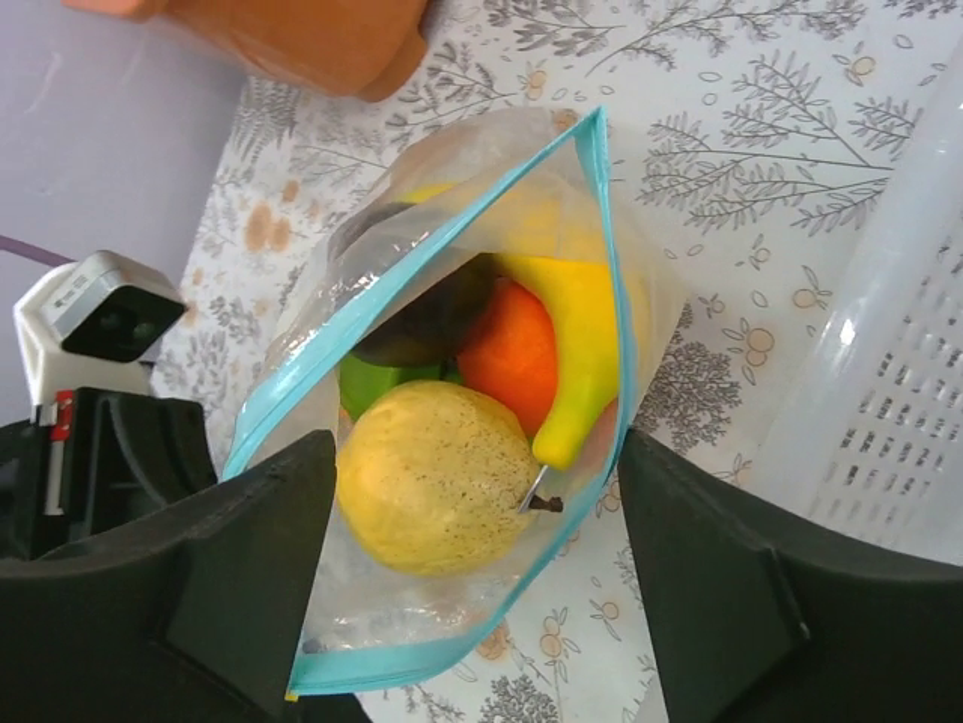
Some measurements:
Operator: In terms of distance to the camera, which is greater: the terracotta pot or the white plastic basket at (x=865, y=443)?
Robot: The terracotta pot
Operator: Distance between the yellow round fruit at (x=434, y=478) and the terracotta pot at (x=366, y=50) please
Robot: 31.6 cm
